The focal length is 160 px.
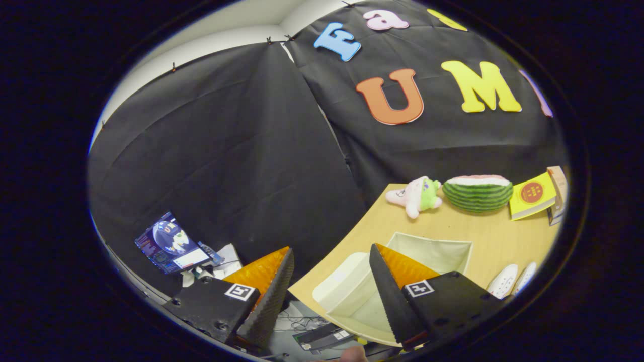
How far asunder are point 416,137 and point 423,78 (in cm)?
33.6

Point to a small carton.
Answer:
(561, 191)

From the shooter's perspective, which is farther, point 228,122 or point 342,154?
point 342,154

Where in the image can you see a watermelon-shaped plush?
[478, 192]

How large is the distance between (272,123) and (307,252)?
2.950ft

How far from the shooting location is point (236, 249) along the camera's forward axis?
30.56 inches

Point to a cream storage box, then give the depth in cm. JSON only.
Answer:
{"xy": [443, 251], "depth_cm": 25.7}

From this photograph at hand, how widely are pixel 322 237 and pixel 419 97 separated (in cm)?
104.9

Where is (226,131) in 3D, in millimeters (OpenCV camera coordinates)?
(-496, -290, 653)

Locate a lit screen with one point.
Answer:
[171,244]

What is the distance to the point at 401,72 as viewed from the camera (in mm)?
488

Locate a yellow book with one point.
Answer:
[532, 195]

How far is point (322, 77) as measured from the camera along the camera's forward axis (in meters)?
0.715

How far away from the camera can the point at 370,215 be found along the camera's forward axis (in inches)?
28.97

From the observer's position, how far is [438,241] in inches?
10.11

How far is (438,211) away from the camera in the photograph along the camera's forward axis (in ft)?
1.738

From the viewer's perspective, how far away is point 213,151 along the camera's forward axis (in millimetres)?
641

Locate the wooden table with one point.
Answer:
(503,236)

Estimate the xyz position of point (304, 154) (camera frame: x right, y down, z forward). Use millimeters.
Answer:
(-120, -176, 847)

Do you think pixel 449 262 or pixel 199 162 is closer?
pixel 449 262

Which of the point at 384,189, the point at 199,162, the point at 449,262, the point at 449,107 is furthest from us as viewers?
the point at 384,189

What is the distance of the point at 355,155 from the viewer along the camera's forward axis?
945 mm

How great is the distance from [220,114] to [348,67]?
70.6 cm
